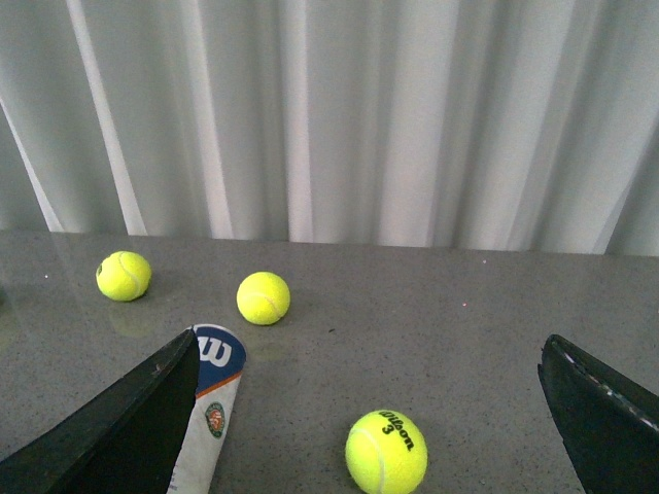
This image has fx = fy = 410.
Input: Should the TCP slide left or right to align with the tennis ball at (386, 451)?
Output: right
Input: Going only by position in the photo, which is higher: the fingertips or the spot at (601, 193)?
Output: the spot at (601, 193)
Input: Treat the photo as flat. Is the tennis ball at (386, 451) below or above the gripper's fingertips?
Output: below
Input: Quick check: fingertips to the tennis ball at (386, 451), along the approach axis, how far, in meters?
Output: about 0.119 meters
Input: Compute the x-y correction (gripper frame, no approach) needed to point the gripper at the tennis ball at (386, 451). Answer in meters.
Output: 0.035 meters to the right, 0.220 meters down
